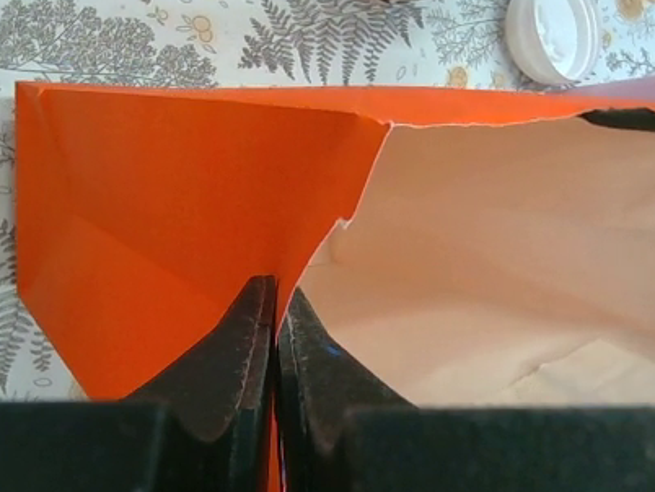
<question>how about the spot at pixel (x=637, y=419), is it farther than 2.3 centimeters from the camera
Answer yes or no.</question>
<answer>Yes</answer>
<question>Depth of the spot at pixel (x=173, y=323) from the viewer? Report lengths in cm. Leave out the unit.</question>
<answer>17.3</answer>
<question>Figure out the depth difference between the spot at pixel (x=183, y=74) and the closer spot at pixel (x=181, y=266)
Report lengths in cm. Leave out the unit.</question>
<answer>21.0</answer>
